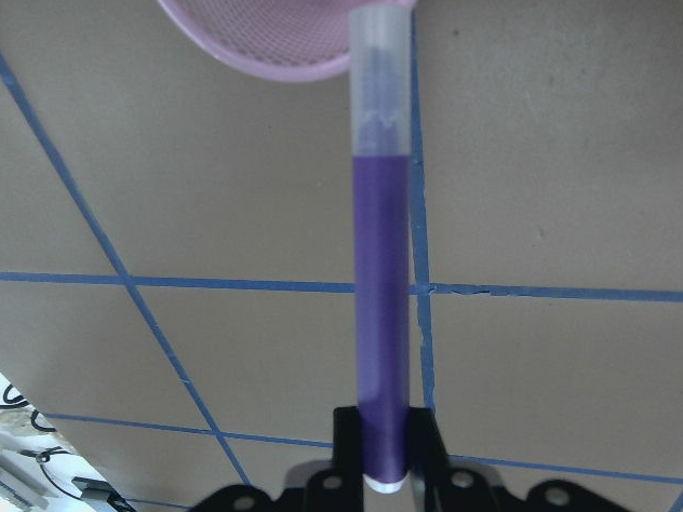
the point at <23, 297> depth ... 18.0 in
farther from viewpoint the point at <493, 56> vs the point at <256, 268> ... the point at <256, 268>
larger camera distance the point at <652, 39> or the point at <473, 253> ... the point at <473, 253>
the point at <652, 39> to the point at <493, 56> straight line ... 2.7 in
the point at <92, 69> depth (from camera) ... 11.4 in
